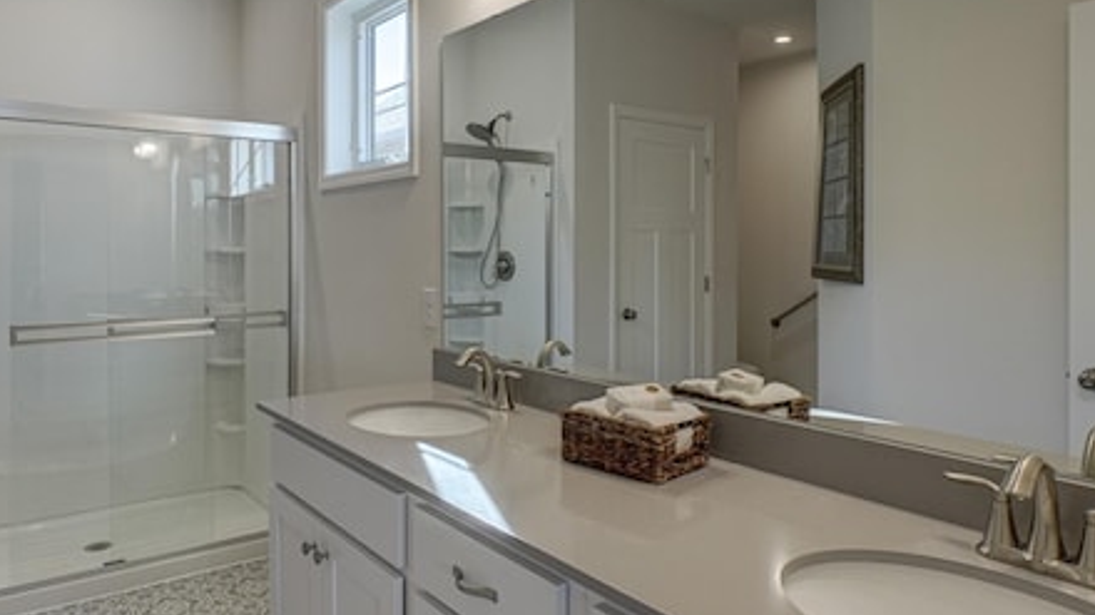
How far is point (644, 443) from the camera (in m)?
1.30
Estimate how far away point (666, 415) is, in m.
1.31
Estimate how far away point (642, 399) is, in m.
1.35
